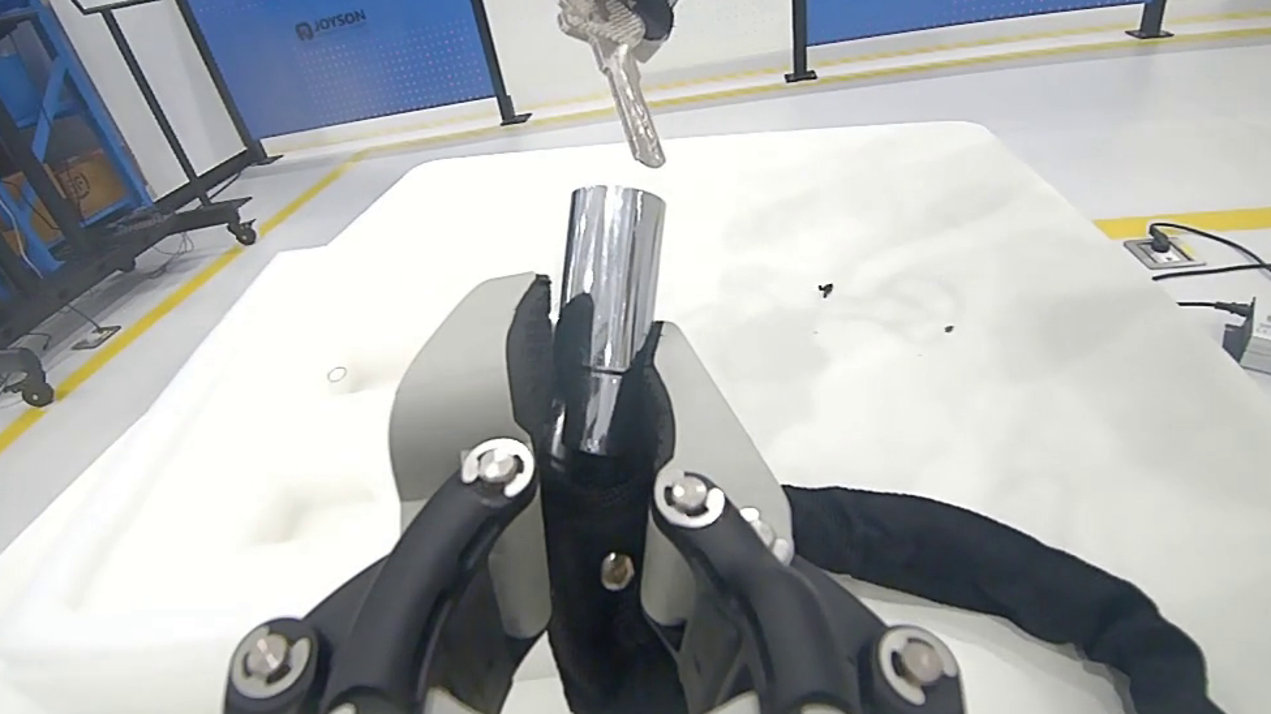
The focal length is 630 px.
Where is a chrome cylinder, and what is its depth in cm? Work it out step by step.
Location: (612, 261)
Opposite edges: (588, 453), (620, 188)
Size in the image = √((620 - 588)² + (453 - 188)²) = 267 px
Actual size ≈ 5.0 cm
Distance from the camera = focal length × actual size / size in the image = 630 × 5.0 / 267 = 11.8 cm
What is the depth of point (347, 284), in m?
0.406
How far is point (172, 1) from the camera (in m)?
3.045
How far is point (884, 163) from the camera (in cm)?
53.8
